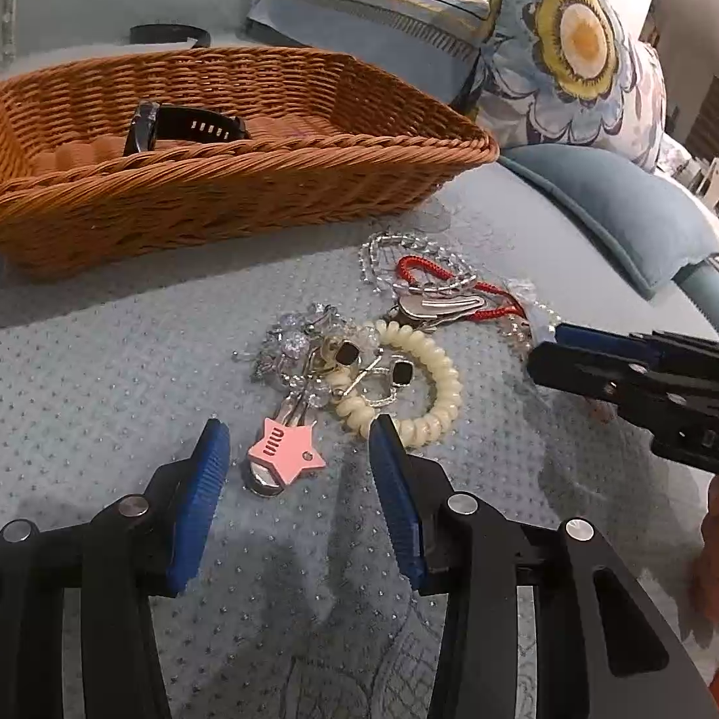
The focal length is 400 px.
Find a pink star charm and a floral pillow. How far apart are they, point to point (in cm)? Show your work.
Pink star charm: pixel (286, 450), depth ≈ 12.1 cm
Floral pillow: pixel (559, 74), depth ≈ 35.4 cm
Difference in the image plane ≈ 48.6 cm
Depth difference = 35.4 − 12.1 = 23.3 cm
Total distance = √(difference in the image plane² + depth difference²) = √(48.6² + 23.3²) = 53.9 cm
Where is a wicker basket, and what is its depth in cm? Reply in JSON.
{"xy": [34, 178], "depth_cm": 10.3}
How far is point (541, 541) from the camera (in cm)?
6.6
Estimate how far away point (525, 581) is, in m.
0.062
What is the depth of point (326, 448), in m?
0.132
